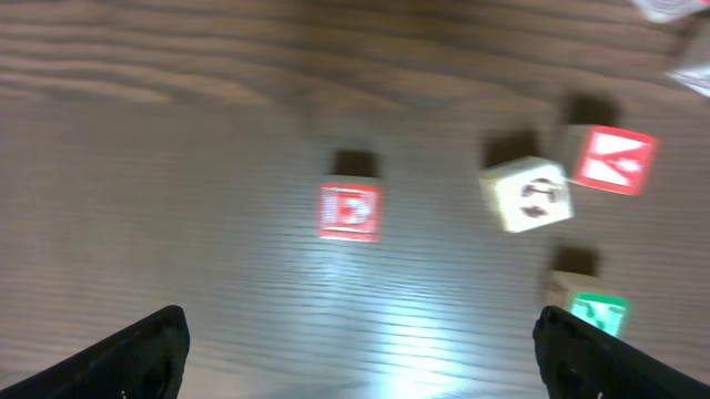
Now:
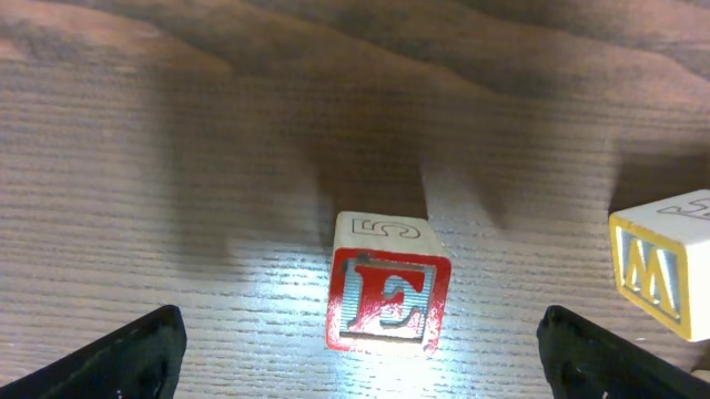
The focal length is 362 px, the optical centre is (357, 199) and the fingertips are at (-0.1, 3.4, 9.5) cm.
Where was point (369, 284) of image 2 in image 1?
[340, 203]
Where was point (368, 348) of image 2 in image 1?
[342, 236]
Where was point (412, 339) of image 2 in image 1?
[365, 233]
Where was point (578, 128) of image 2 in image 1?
[459, 125]
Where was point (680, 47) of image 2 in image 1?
[505, 80]
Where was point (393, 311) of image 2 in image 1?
[354, 217]
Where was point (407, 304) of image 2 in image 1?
[361, 213]
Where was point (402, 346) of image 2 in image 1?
[359, 236]
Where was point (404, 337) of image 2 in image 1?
[361, 232]
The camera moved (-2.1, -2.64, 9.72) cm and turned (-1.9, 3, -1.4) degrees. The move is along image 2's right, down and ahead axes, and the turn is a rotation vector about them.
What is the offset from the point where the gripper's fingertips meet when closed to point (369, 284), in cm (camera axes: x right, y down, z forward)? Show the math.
Same point in image 1: (340, 203)
Lens distortion: small
Corrected for the turn = (340, 203) rotated by (1.9, -3, 1.4) degrees = (321, 190)
Parallax in y = 190 - 284 = -94 px
Pixels from centre = 190 - 199 = -9 px
Depth = (focal length × move down - pixels from centre × move ahead) / parallax = (362 × (-2.64) - (-9) × 9.72) / (-94) = (-955.68 - (-87.48)) / (-94) = -868.2 / (-94) = 9.2 cm
Right of the camera = (x - centre x) × depth / focal length = (369 - 357) × 9.2 / 362 = 0.3 cm
Down from the camera = (y - centre y) × depth / focal length = (284 - 199) × 9.2 / 362 = 2.2 cm
From the fingertips = (right, down, depth) - fingertips = (0.3, 2.2, 9.2) - (-0.1, 3.4, 9.5) = (0.4, -1.2, -0.3) cm
Between the fingers? maybe
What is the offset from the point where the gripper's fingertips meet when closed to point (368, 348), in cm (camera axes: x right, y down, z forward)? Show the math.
Same point in image 1: (342, 236)
Lens distortion: small
Corrected for the turn = (342, 236) rotated by (1.9, -3, 1.4) degrees = (322, 223)
Parallax in y = 223 - 348 = -125 px
Pixels from centre = 223 - 199 = 24 px
Depth = (focal length × move down - pixels from centre × move ahead) / parallax = (362 × (-2.64) - 24 × 9.72) / (-125) = (-955.68 - 233.28) / (-125) = -1188.96 / (-125) = 9.5 cm
Right of the camera = (x - centre x) × depth / focal length = (368 - 357) × 9.5 / 362 = 0.3 cm
Down from the camera = (y - centre y) × depth / focal length = (348 - 199) × 9.5 / 362 = 3.9 cm
From the fingertips = (right, down, depth) - fingertips = (0.3, 3.9, 9.5) - (-0.1, 3.4, 9.5) = (0.4, 0.5, 0.0) cm
Between the fingers? yes
